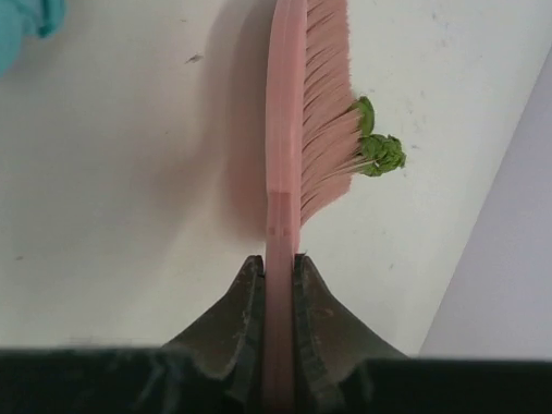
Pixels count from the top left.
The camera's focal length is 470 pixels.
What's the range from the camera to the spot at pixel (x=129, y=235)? Approximately 16.3 centimetres
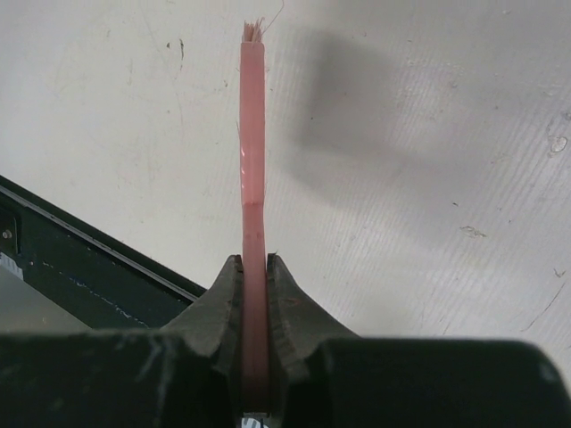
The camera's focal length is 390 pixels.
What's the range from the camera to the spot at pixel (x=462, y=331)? Approximately 31.7 centimetres
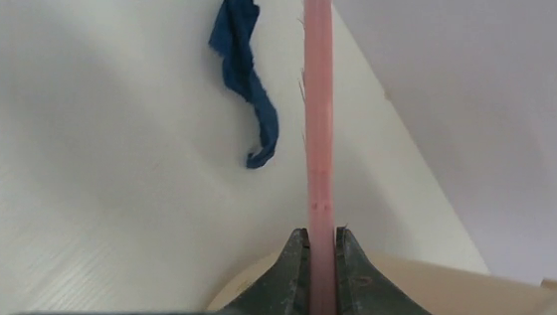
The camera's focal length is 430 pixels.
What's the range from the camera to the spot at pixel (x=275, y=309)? Approximately 7.9 centimetres
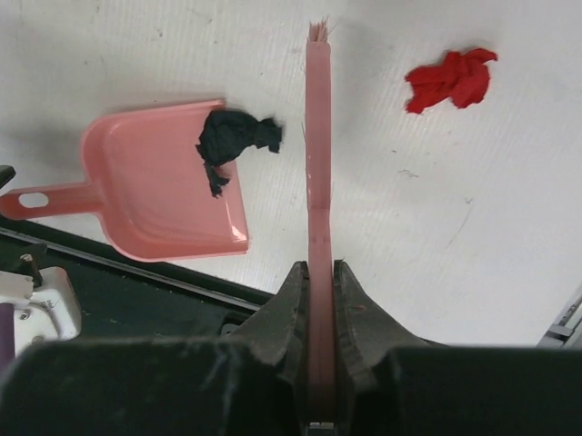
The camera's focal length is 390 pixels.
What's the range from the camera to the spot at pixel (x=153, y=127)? Approximately 35.8 centimetres
